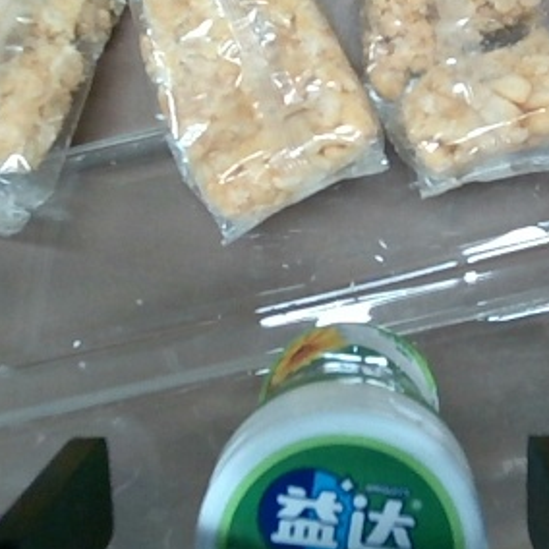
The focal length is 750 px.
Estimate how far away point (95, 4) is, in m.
0.285
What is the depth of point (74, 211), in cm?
30.3
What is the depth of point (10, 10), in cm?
27.4
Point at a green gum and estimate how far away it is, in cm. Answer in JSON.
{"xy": [341, 522], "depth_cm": 13.4}
